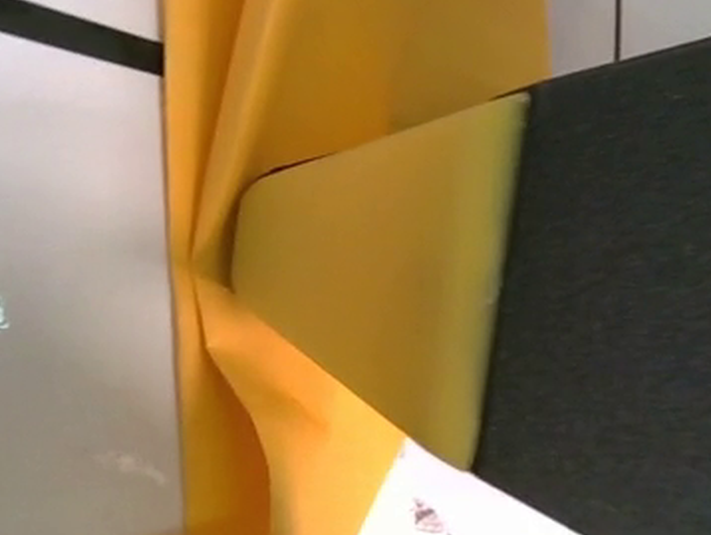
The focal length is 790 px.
[request] Work out how far the spot at (451, 34) is from the camera's viewpoint.
(a) 33 millimeters
(b) 289 millimeters
(c) 68 millimeters
(d) 140 millimeters
[reply] d
[request] how about the spot at (523, 179), is it farther than 30 millimeters from the camera
(a) No
(b) Yes
[reply] b
[request] Now determine: the spot at (56, 0) or the spot at (286, 34), which is farther from the camera?
(a) the spot at (56, 0)
(b) the spot at (286, 34)
[reply] b
[request] The spot at (437, 349) — depth?
(a) 49 millimeters
(b) 112 millimeters
(c) 32 millimeters
(d) 74 millimeters
[reply] d
[request] So how far away from us is the spot at (207, 172) in this picture?
(a) 99 millimeters
(b) 167 millimeters
[reply] a
[request] Please report the distance between the lens and the spot at (539, 223).
(a) 34 millimeters
(b) 150 millimeters
(c) 71 millimeters
[reply] c
